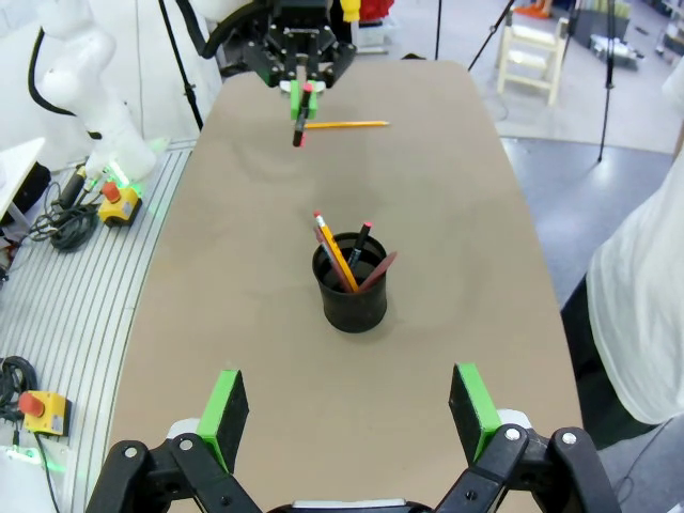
What distance is the point at (x=372, y=123) from the camera at? -> 71.6 centimeters
Estimate the camera's range to the point at (x=446, y=312). -> 48.7 centimeters
What's the range from the camera to the point at (x=514, y=282)? -> 50.1 centimeters
Measure the point at (x=347, y=217) to the point at (x=514, y=282), straight line. -> 26.4 centimeters
From where this photo was taken, how far away is the point at (x=264, y=261)? -> 55.6 centimeters
From the viewpoint of this shot, is the point at (x=347, y=217) under 30 centimeters away? (yes/no) -> No
Determine the distance from the point at (x=372, y=123) to the point at (x=95, y=397). -> 73.9 centimeters
In this image, which is closer: the point at (x=95, y=397) or the point at (x=439, y=362)? -> The point at (x=439, y=362)
